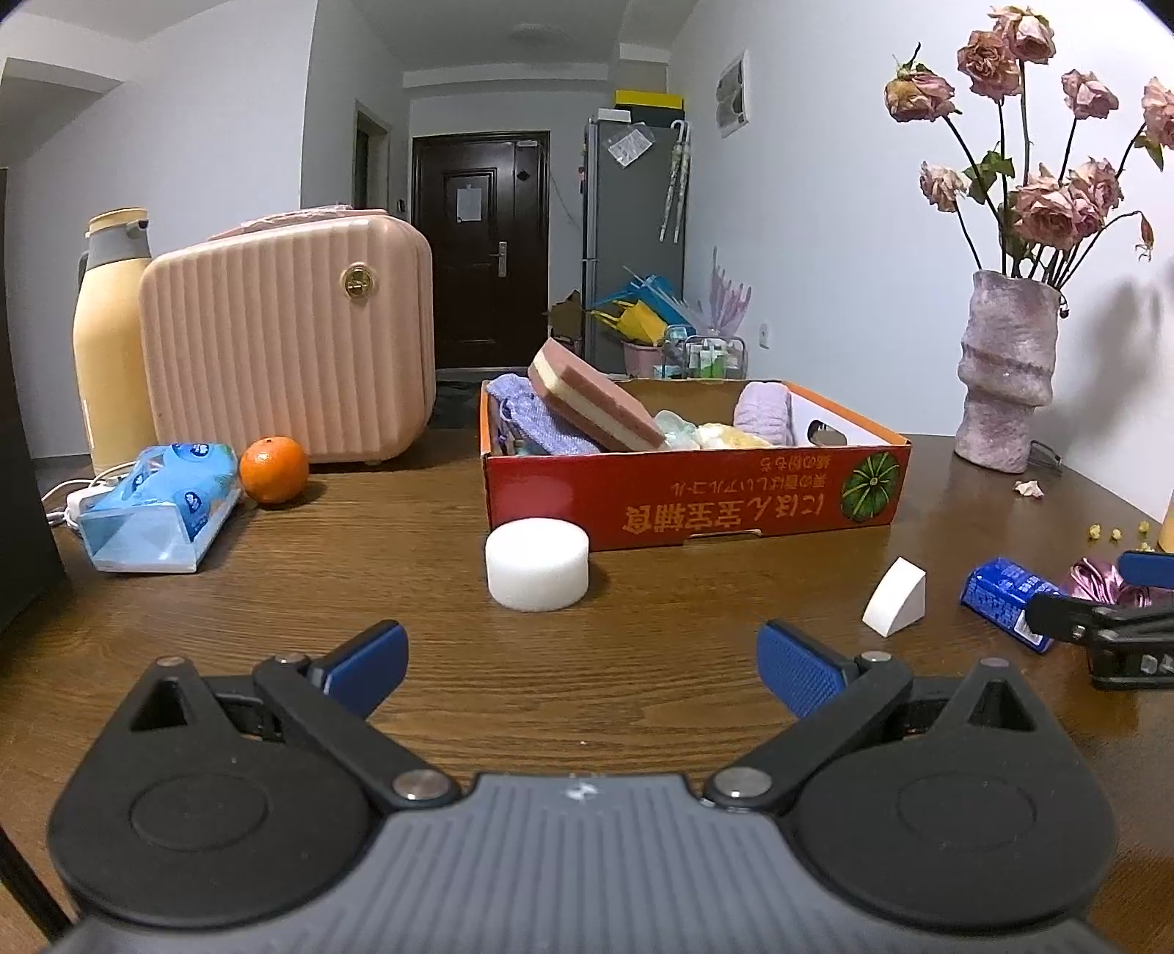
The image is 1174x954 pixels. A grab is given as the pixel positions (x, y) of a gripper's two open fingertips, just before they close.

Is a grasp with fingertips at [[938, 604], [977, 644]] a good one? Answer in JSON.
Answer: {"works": false, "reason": "misses"}

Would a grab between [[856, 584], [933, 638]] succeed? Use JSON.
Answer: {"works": true}

